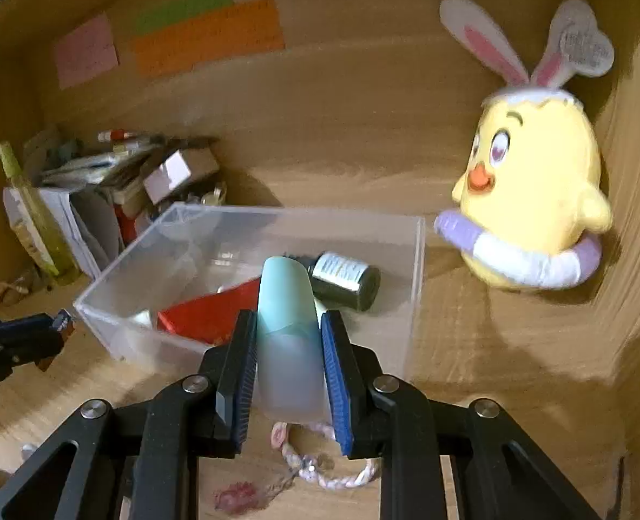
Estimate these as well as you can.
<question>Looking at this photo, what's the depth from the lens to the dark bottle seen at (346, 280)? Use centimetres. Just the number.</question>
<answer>27.1</answer>
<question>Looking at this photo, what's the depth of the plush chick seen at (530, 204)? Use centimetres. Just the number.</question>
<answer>20.9</answer>
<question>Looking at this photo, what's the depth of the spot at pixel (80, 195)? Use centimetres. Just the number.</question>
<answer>30.8</answer>
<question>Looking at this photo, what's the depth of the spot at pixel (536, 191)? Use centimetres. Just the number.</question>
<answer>20.4</answer>
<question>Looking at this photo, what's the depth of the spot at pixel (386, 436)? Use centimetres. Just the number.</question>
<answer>6.9</answer>
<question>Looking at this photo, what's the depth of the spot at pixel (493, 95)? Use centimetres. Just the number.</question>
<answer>23.9</answer>
